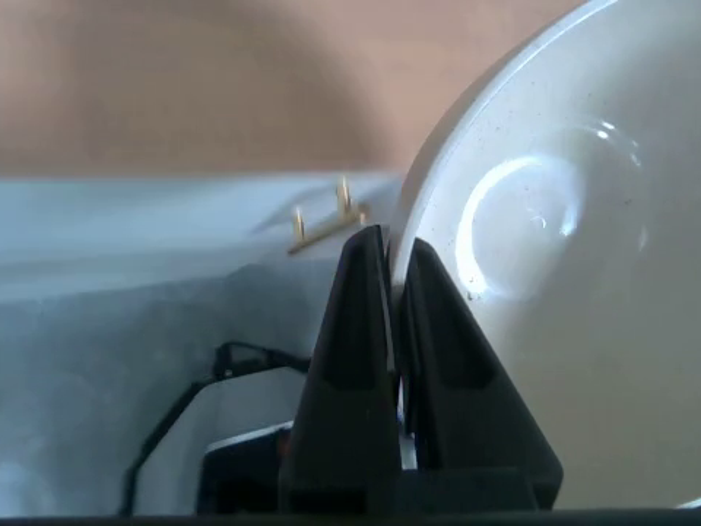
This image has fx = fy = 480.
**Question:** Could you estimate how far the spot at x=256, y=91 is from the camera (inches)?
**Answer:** 9.6 in

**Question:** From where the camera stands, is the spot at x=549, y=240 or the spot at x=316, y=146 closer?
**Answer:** the spot at x=549, y=240

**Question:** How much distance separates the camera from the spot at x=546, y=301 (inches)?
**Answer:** 6.6 in

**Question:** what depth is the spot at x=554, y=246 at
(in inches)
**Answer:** 6.4 in

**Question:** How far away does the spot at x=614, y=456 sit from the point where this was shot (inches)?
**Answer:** 5.7 in

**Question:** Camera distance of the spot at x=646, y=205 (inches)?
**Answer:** 6.3 in

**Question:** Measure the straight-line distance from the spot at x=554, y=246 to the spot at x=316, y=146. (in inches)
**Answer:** 5.7 in

